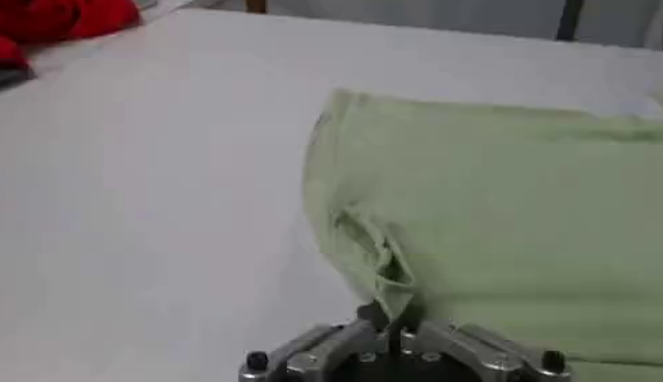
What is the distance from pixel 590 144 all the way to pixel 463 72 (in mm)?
144

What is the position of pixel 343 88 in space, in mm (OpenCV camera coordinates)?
(11, -92, 407)

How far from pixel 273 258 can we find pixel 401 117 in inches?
6.99

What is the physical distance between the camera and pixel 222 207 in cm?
28.2

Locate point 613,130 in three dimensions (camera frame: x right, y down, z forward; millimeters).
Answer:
(223, -48, 337)

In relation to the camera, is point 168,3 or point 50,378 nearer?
point 50,378

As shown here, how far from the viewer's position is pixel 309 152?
329mm

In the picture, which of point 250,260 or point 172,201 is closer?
point 250,260

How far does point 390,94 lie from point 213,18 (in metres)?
0.293

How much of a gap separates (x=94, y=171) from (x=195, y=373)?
185 millimetres

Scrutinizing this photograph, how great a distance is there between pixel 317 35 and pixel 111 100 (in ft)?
0.748

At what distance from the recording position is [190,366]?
19.8 centimetres

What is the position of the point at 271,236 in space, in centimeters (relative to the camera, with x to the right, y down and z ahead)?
(-3.4, 2.6, 26.1)

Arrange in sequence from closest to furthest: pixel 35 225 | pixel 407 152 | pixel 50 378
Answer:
pixel 50 378 → pixel 35 225 → pixel 407 152

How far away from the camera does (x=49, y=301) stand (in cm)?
23.1

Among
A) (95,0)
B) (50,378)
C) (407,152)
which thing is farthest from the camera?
(95,0)

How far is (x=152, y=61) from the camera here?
0.467 meters

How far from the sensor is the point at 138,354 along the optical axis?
20.5 centimetres

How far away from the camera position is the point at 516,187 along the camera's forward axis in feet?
0.957

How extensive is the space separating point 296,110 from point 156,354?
229 millimetres

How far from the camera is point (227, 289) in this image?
0.232 m

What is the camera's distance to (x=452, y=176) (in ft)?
0.993
